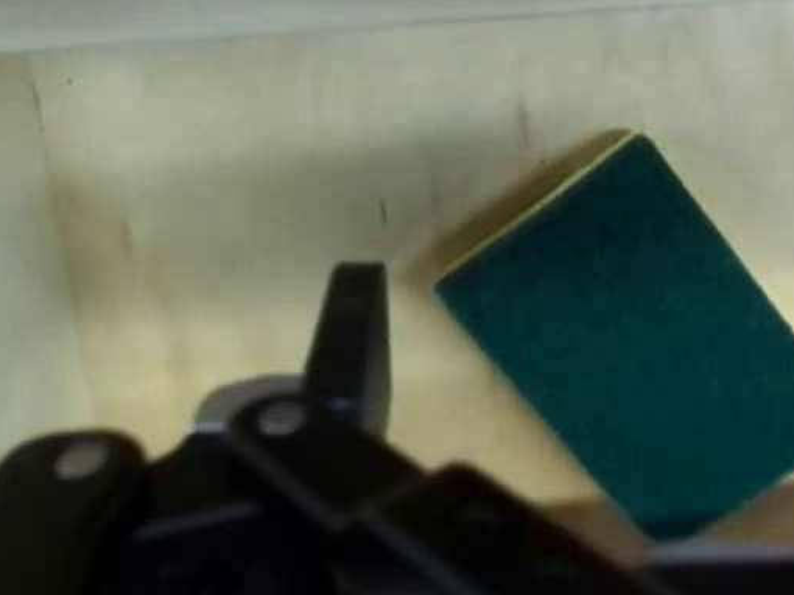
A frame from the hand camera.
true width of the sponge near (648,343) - 7 cm
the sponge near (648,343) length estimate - 11 cm
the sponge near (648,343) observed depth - 30 cm
